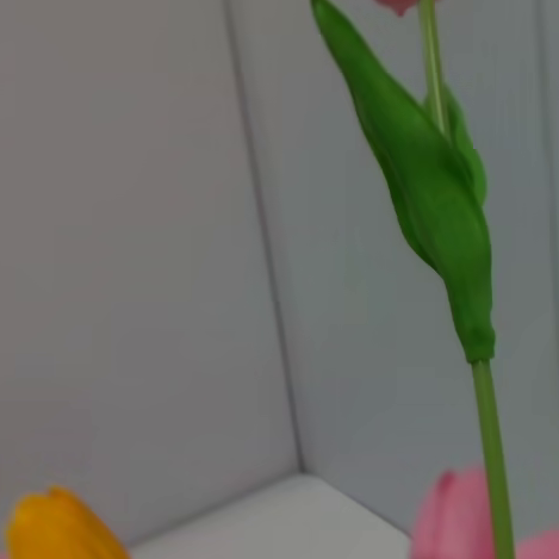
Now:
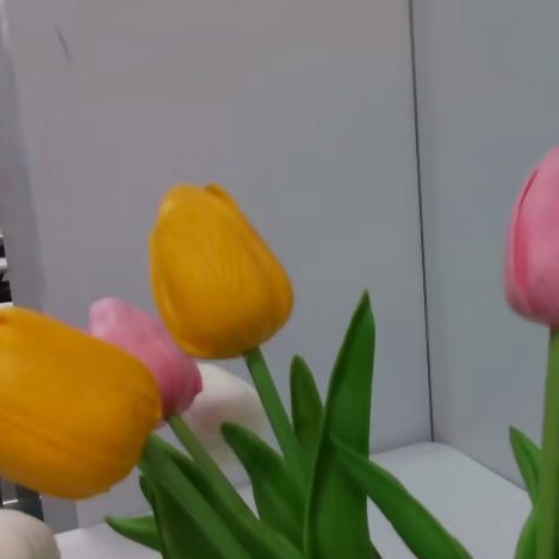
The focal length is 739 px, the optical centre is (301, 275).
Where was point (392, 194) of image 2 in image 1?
[243, 256]
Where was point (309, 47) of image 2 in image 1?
[151, 129]
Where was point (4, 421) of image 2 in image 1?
out of view
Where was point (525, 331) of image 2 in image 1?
[368, 381]
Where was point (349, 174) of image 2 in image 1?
[201, 242]
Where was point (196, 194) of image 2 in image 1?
[39, 505]
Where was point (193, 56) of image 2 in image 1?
[35, 149]
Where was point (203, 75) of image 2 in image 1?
[47, 166]
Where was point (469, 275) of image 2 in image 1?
[317, 329]
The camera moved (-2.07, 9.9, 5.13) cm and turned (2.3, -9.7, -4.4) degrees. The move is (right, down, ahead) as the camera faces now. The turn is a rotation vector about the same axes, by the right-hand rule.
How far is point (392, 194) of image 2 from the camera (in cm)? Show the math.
Same point in image 1: (243, 256)
Lens distortion: small
With the camera's turn undone = (243, 256) rotated by (-2.3, 9.7, 4.4) degrees = (369, 286)
Disparity in y = 286 - 194 = 92 px
Pixels from centre = 286 - 275 = 11 px
Depth = (focal length · move down - pixels from centre · move ahead) / disparity = (739 · 9.9 - 11 · 5.13) / 92 = (7316.1 - 56.43) / 92 = 7259.67 / 92 = 78.9 cm
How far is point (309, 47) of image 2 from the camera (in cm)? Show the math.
Same point in image 1: (151, 129)
Lens distortion: small
With the camera's turn undone = (151, 129) rotated by (-2.3, 9.7, 4.4) degrees = (289, 156)
Disparity in y = 156 - 47 = 109 px
Pixels from centre = 156 - 275 = -119 px
Depth = (focal length · move down - pixels from centre · move ahead) / disparity = (739 · 9.9 - (-119) · 5.13) / 109 = (7316.1 - (-610.47)) / 109 = 7926.57 / 109 = 72.7 cm
